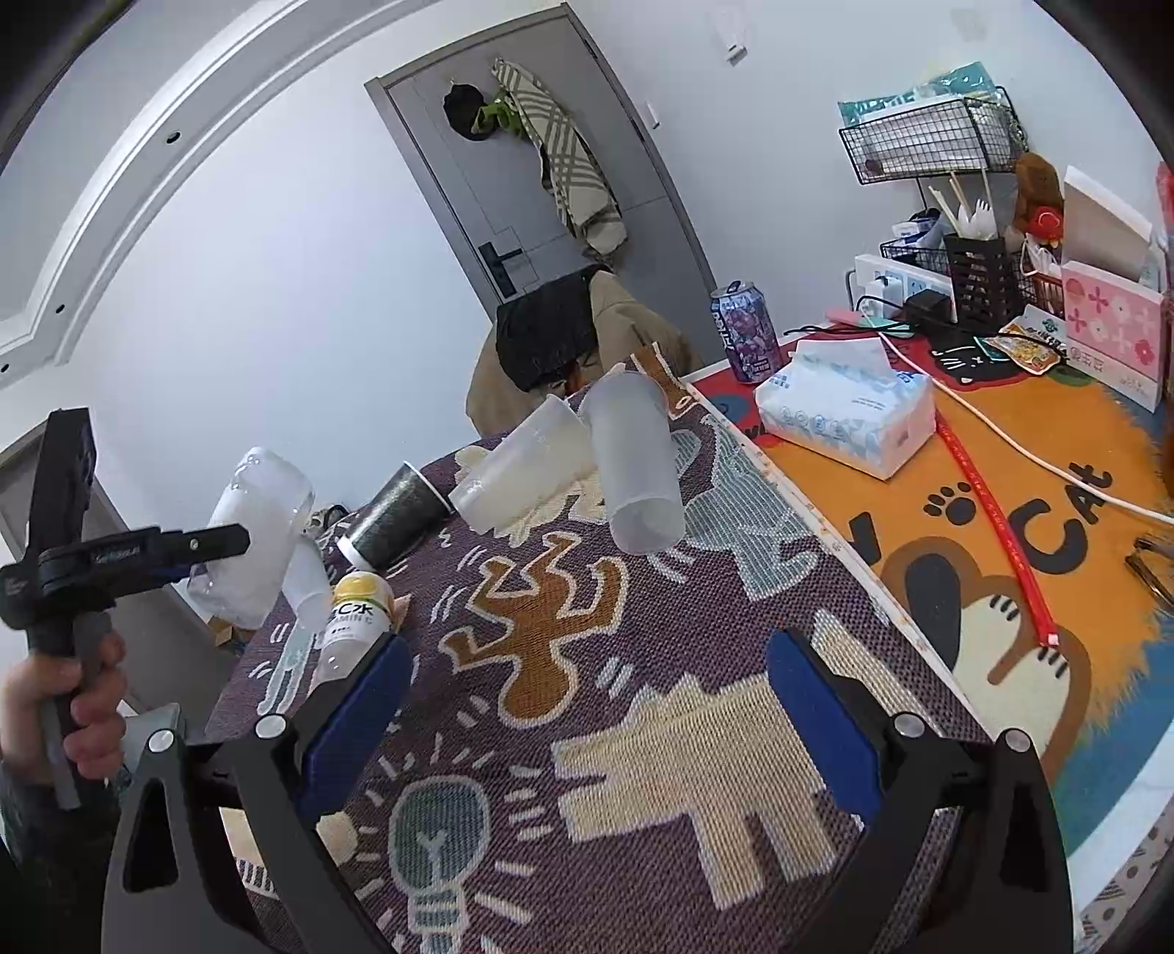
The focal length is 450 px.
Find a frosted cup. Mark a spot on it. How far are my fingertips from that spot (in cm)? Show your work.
Where the fingertips would meet: at (590, 627), depth ≈ 12.9 cm
Frosted cup: at (625, 409), depth ≈ 40.4 cm
Ahead = object depth − fingertip depth = 40.4 − 12.9 = 27.5 cm
Right of the fingertips ≈ 3.4 cm
Down from the fingertips ≈ -12.2 cm
Distance = √(ahead² + right² + down²) = √(27.5² + 3.4² + (-12.2)²) = 30.3 cm
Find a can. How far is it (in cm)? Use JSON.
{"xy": [739, 312], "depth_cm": 44.5}
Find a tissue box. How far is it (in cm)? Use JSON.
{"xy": [837, 402], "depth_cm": 29.8}
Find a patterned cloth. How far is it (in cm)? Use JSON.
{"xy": [593, 770], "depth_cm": 21.2}
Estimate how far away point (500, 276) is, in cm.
158.1
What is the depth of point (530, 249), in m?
1.545
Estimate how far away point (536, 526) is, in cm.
44.2
